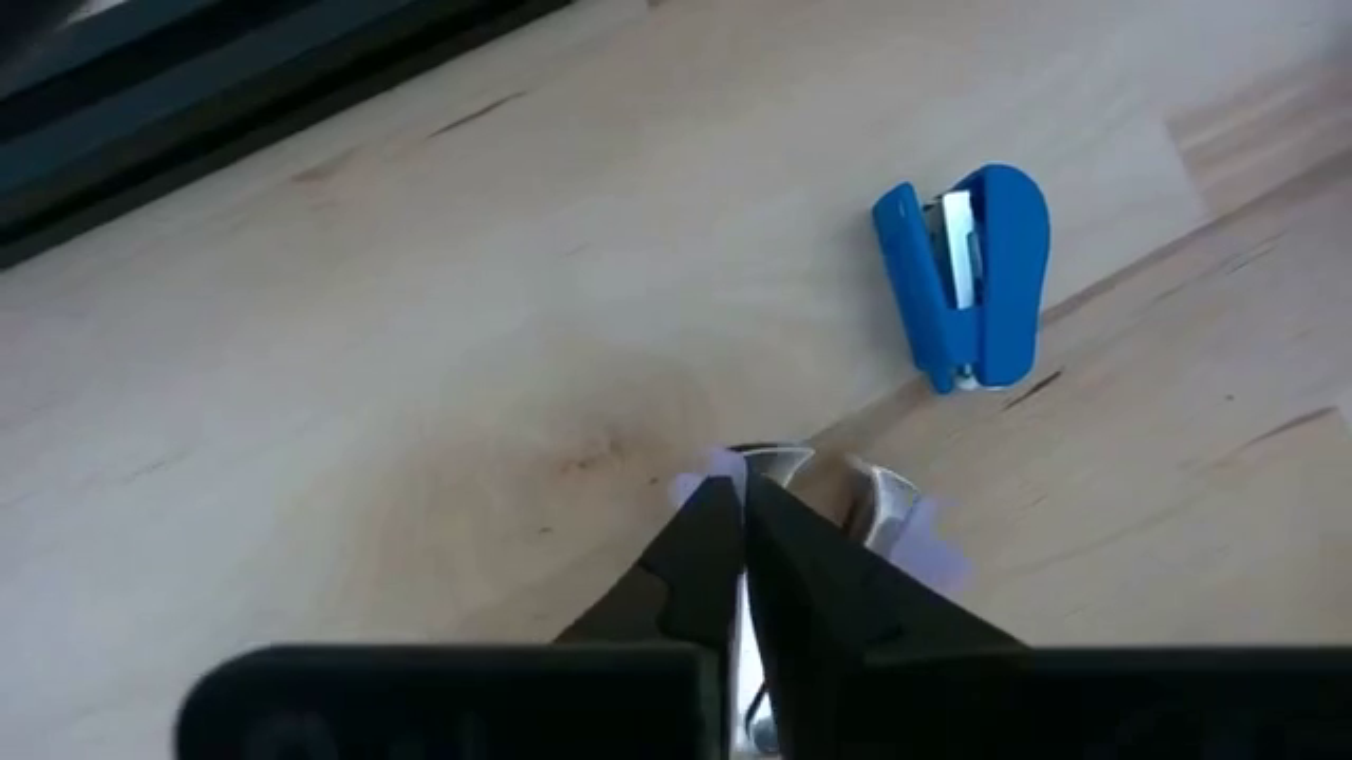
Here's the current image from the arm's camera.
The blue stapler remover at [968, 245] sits 5 inches from the camera.
